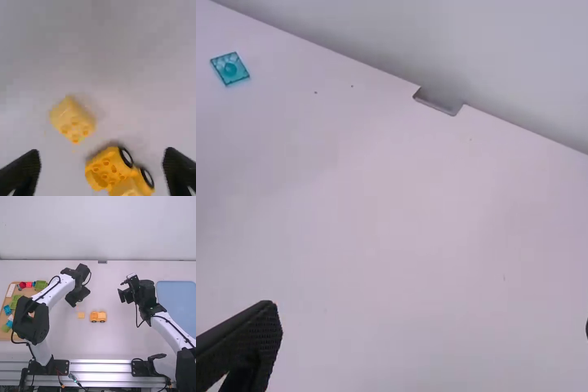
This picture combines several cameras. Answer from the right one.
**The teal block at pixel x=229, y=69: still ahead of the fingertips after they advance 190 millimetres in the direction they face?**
Yep.

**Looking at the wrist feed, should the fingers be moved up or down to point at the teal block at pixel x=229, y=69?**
Up.

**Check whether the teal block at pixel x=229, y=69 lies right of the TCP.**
Nope.

